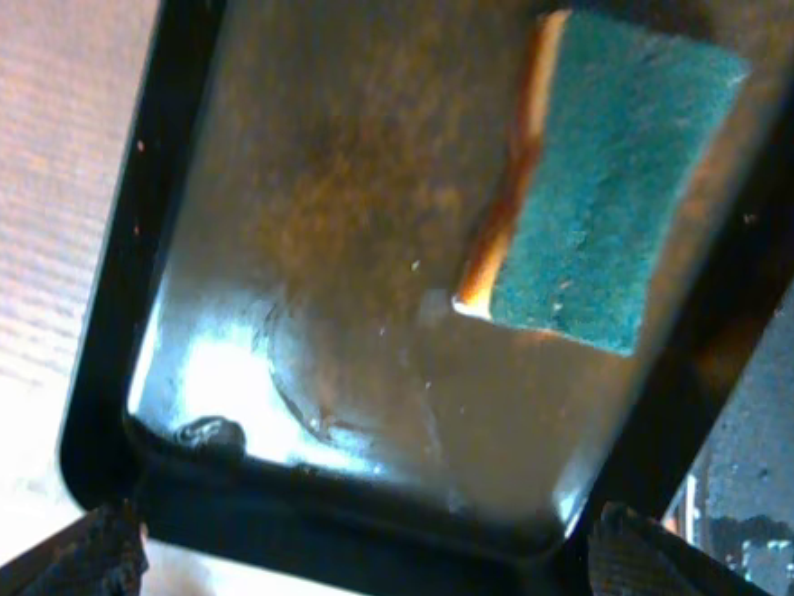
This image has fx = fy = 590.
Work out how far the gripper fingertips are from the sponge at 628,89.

Looks like 5.5 inches.

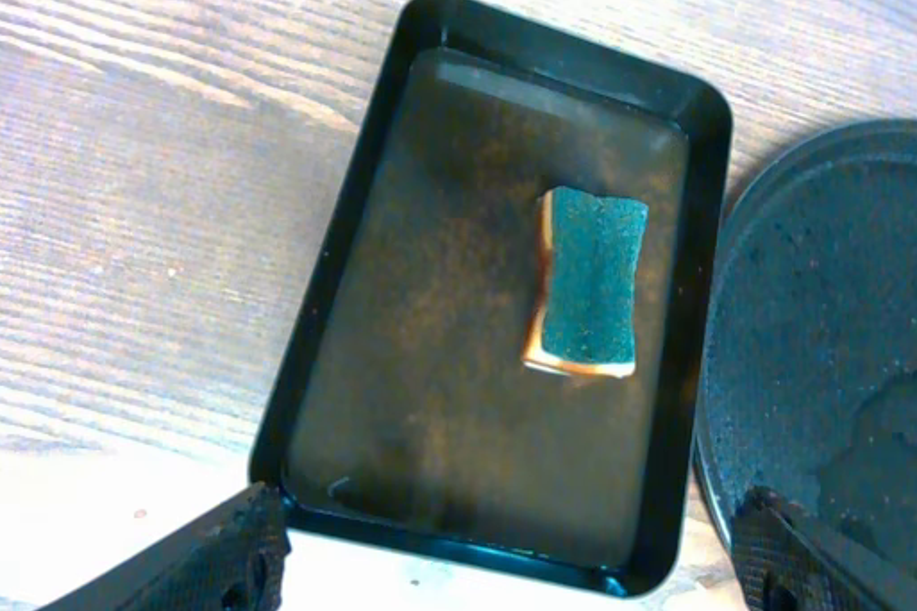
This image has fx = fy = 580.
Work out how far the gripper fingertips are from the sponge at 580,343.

Looks like 7.5 inches.

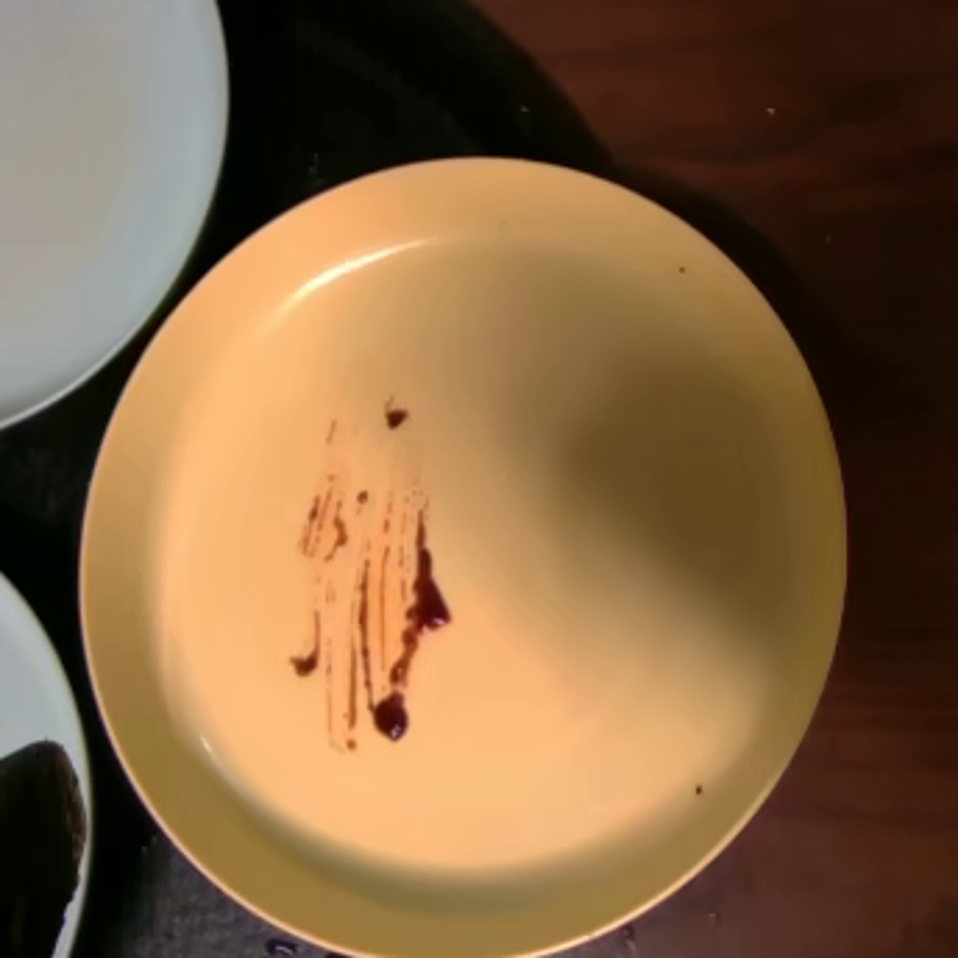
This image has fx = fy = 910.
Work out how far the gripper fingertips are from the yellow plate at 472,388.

Looks like 5.4 inches.

